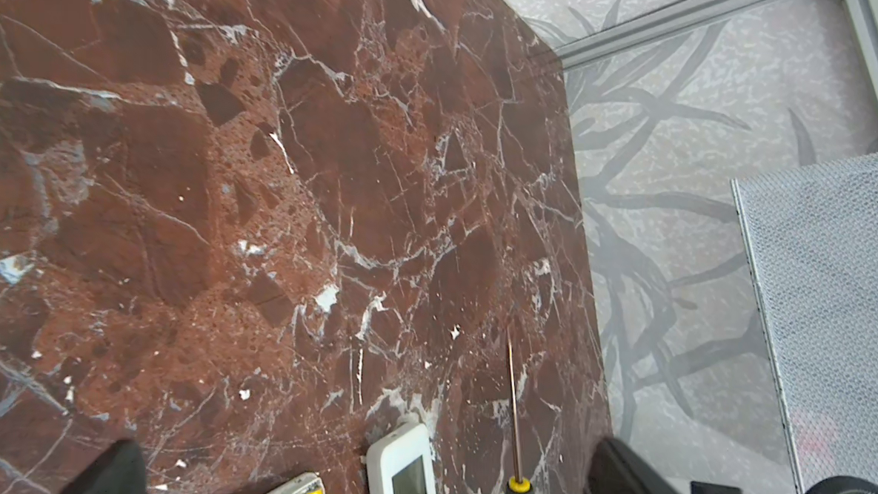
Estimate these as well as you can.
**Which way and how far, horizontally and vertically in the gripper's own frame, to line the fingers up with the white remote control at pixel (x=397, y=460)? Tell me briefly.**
You'd move 2 cm to the right and 20 cm down.

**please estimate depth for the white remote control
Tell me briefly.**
It's about 32 cm away.

